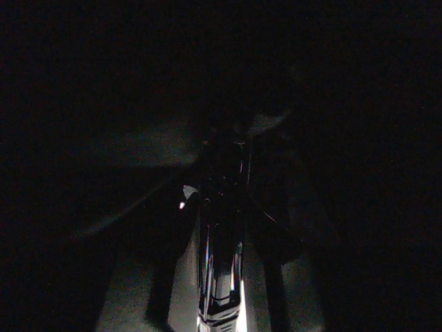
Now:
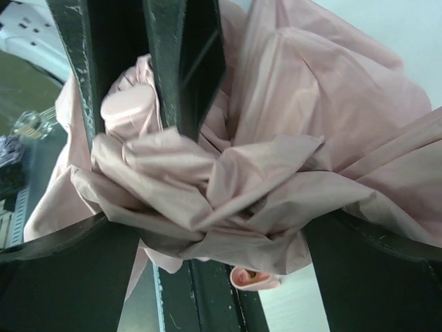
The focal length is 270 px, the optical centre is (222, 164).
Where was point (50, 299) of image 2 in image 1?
on the gripper
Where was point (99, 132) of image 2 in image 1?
moved
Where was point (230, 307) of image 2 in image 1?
out of view
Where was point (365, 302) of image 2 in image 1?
on the gripper
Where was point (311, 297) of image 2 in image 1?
out of view
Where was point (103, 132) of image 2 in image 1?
moved
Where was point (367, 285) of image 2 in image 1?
on the gripper
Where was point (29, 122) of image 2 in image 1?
out of view
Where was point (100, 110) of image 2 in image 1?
moved
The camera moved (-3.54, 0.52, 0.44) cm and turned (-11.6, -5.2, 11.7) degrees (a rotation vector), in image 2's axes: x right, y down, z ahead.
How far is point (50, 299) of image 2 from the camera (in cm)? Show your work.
Match in image 1: it moves with the camera, so can't triangulate
Depth ≈ 6.9 cm
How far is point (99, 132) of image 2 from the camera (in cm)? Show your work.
Match in image 1: it moved, so can't triangulate
Depth ≈ 10.8 cm
